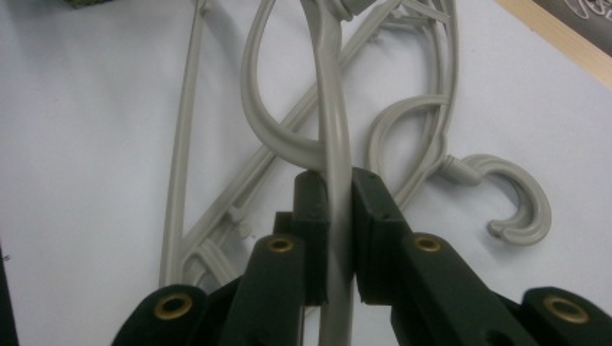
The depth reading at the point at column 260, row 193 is 0.214 m.
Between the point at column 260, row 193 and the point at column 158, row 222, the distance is 0.067 m.
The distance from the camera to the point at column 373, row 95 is 0.269 m.
